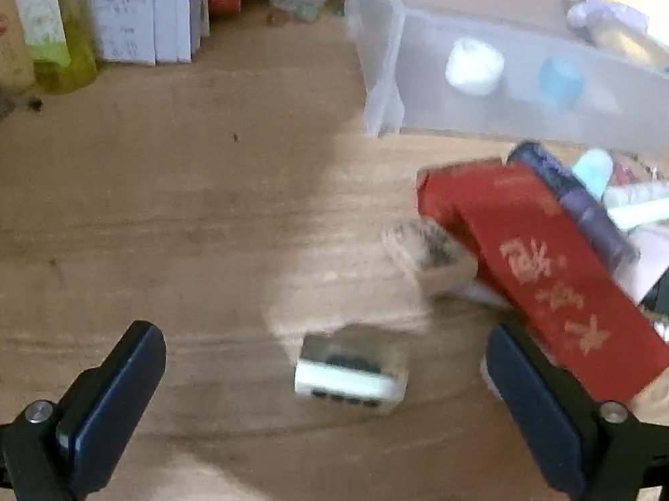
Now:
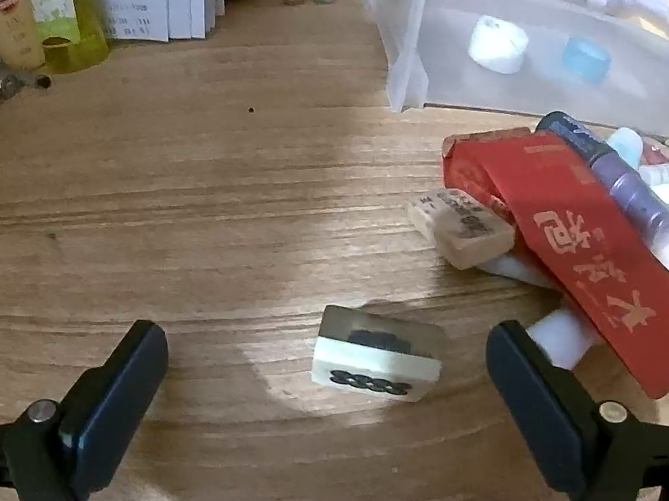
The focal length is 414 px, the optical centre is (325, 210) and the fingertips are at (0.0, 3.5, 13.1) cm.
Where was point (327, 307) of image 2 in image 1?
[306, 331]
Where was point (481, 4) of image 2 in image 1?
[457, 35]
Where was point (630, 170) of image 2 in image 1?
[595, 203]
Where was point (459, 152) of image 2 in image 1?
[431, 184]
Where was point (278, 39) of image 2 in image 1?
[261, 61]
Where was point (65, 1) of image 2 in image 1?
[55, 26]
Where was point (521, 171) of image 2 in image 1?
[489, 203]
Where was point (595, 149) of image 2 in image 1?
[562, 184]
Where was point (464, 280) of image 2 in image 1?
[431, 304]
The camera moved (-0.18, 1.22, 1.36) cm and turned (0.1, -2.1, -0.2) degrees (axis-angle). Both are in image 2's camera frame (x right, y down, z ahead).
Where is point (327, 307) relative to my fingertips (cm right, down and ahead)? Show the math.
Match in image 1: (306, 331)
Lens distortion: too large to triangulate
Depth: about 11.4 cm
Right of the camera = (x - centre x) * depth / focal length = (327 - 325) * 11.4 / 414 = 0.1 cm
Down from the camera = (y - centre y) * depth / focal length = (307 - 210) * 11.4 / 414 = 2.7 cm
Offset = (right, down, depth) - fingertips = (0.1, 2.7, 11.4) - (0.0, 3.5, 13.1) = (0.1, -0.8, -1.7) cm
Between the fingers? maybe
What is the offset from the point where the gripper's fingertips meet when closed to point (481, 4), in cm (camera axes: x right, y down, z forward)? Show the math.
Match in image 1: (457, 35)
Lens distortion: too large to triangulate
Depth: about 16.3 cm
Right of the camera: about 7.2 cm
Down from the camera: about -9.4 cm
Offset = (right, down, depth) - fingertips = (7.2, -9.4, 16.3) - (0.0, 3.5, 13.1) = (7.2, -12.9, 3.2) cm
Between the fingers? no
